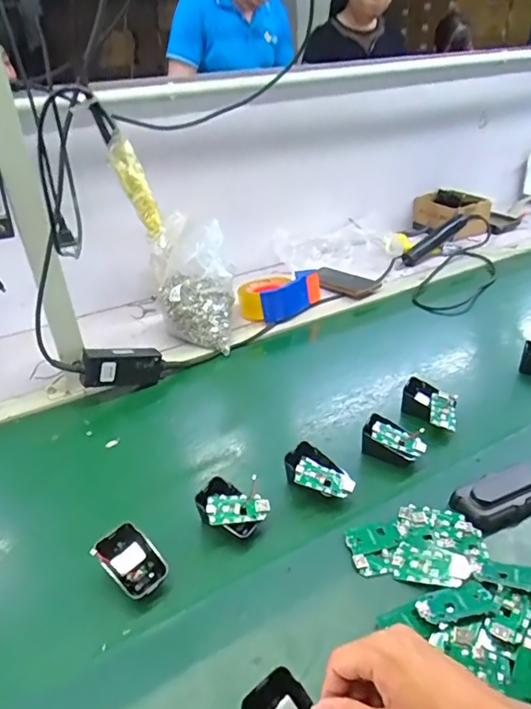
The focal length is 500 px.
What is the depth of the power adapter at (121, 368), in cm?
74.0
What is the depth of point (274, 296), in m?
0.901
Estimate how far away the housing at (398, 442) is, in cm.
60.6
